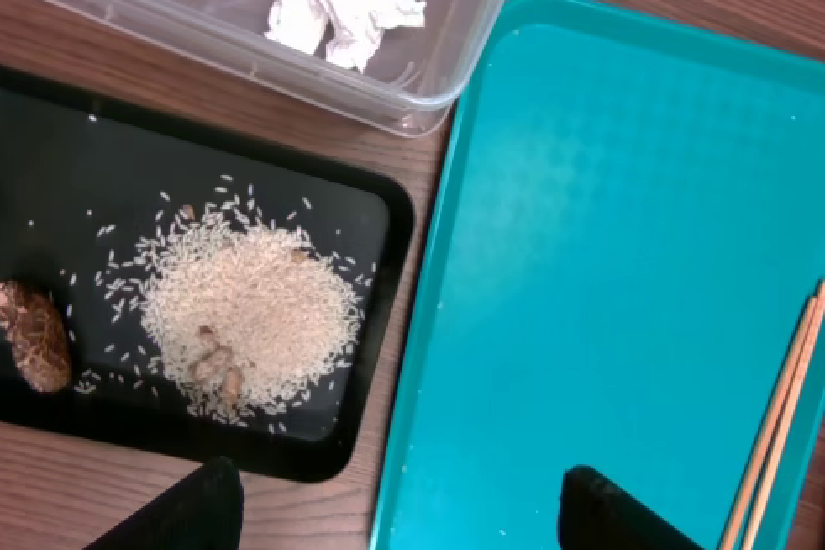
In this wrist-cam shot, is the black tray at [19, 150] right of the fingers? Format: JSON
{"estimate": false}
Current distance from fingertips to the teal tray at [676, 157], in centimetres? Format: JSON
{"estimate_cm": 35}
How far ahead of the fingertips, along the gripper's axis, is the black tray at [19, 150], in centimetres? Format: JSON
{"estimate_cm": 25}
